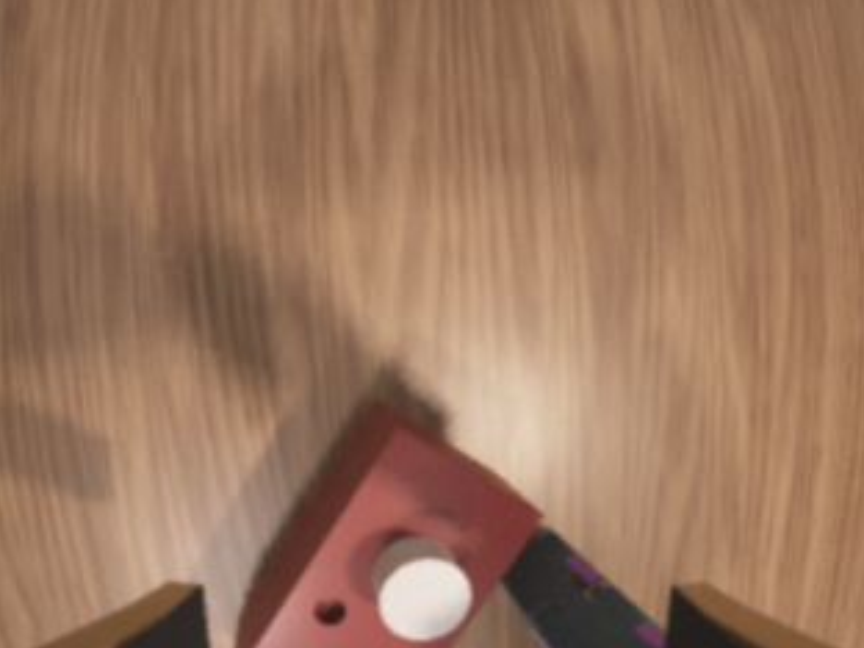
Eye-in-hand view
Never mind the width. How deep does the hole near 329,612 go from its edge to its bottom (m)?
0.007
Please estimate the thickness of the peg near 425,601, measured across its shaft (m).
0.025
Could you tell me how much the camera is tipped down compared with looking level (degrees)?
78
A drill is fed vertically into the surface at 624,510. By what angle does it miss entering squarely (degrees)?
0
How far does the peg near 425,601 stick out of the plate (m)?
0.017
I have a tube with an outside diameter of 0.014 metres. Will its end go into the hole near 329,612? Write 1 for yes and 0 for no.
0
